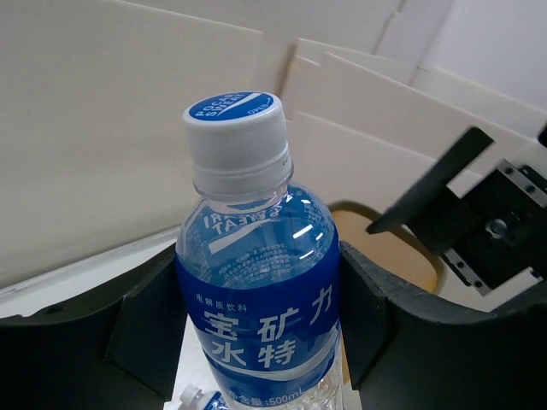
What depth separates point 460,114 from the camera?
2.523 feet

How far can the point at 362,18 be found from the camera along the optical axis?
1.15 m

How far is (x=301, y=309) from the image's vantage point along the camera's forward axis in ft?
0.34

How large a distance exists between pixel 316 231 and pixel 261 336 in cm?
3.8

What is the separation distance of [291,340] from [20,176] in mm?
648

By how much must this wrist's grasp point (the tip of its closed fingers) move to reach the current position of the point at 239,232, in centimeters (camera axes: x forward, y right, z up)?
(-4.7, -0.5, 0.9)

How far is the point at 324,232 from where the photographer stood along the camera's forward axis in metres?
0.11

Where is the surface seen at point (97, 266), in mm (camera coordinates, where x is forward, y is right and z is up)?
(748, -403, -129)

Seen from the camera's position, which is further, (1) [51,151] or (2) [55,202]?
(2) [55,202]

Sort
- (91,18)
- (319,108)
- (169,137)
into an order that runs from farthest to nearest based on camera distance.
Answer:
1. (319,108)
2. (169,137)
3. (91,18)

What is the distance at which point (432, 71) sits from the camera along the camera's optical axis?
181.3 cm

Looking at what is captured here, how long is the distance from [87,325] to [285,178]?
0.07 m

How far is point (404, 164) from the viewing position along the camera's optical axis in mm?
852

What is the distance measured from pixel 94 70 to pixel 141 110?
4.90 inches

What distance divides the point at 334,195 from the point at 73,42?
69.3 cm

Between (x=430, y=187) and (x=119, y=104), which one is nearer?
(x=430, y=187)

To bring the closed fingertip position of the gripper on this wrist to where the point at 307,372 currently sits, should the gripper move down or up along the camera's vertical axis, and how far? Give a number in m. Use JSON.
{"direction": "down", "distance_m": 0.044}

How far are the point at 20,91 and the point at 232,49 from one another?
0.45 m

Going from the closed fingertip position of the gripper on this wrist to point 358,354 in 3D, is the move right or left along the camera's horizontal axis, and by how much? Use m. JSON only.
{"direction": "right", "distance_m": 0.031}

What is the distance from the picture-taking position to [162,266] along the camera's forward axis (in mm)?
111

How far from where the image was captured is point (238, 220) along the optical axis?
104 mm

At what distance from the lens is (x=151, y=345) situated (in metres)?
0.10

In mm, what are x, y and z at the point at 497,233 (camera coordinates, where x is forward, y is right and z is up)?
(267, 178, -19)

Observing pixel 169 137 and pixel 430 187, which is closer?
pixel 430 187

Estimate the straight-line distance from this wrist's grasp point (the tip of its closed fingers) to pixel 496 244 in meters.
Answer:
0.22

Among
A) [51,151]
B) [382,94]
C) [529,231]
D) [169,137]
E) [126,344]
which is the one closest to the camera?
[126,344]

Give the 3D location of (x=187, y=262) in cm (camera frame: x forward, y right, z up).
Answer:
(10.7, -2.8, -1.7)
